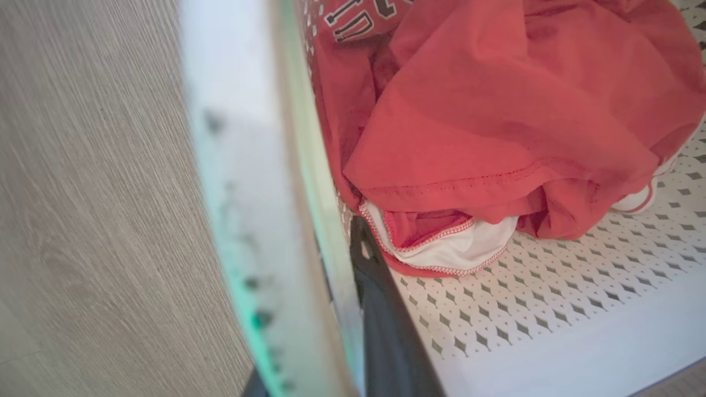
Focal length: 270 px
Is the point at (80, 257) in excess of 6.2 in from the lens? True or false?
True
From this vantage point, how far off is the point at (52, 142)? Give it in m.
Approx. 0.207 m
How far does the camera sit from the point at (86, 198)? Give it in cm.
Approx. 22.1 cm
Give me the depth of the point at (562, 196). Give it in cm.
Approx. 15.0 cm
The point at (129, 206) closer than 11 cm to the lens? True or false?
False
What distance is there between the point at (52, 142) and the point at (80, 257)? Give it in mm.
Approx. 103 mm
